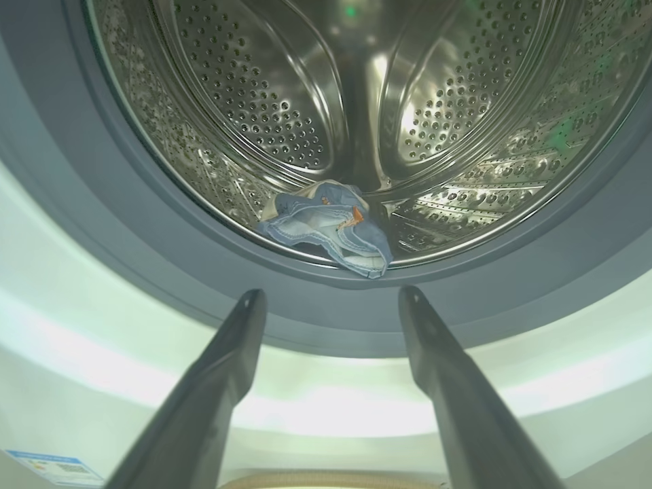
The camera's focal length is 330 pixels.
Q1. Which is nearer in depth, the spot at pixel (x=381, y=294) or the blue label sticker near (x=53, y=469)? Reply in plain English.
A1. The closer one is the spot at pixel (x=381, y=294).

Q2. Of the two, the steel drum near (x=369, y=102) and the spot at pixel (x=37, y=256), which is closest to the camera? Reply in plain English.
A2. Closer: the spot at pixel (x=37, y=256)

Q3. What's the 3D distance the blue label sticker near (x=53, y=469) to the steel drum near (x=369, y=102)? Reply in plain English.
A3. Around 0.509 m.

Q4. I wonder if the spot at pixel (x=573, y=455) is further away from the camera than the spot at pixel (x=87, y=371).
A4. Yes.

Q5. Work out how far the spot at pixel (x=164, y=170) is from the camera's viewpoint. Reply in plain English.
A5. It's 0.194 m away.

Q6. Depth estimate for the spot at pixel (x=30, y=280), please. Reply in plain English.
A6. Roughly 0.162 m from the viewpoint.

